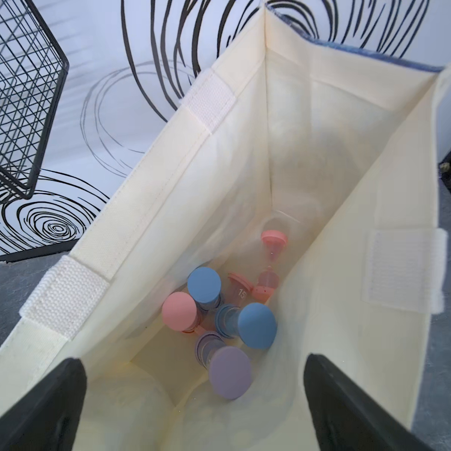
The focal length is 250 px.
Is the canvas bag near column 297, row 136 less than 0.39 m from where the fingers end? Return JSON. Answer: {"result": true}
